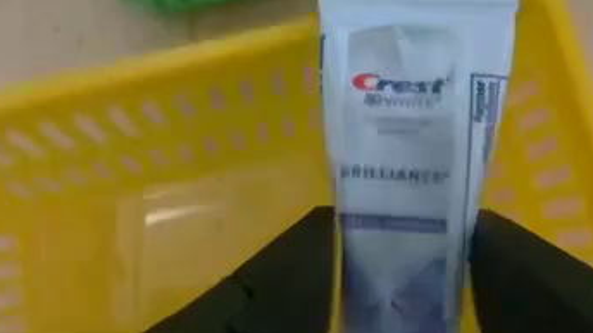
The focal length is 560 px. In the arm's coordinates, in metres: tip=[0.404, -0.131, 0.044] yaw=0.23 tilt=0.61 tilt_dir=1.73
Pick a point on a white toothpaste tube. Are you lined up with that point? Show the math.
White toothpaste tube: pixel (407, 147)
Going straight down, the gripper lands at: (412, 226)
Offset right in the picture ≈ -0.004 m
Offset up in the picture ≈ 0.010 m
Picture right, in the arm's axes = (cos(yaw), sin(yaw)) = (cos(0.23), sin(0.23)) = (0.974, 0.228)
Picture up, in the arm's axes = (-sin(yaw), cos(yaw)) = (-0.228, 0.974)
Move = offset right × picture right + offset up × picture up = -0.004 × (0.974, 0.228) + 0.010 × (-0.228, 0.974) = (-0.006, 0.009) m
Target = tip + move = (0.404, -0.131) + (-0.006, 0.009) = (0.398, -0.122) m
Distance to move = √((-0.006)² + 0.009²) = 0.011 m
Lined up (within 0.02 m)? 0.011 < 0.02, so yes
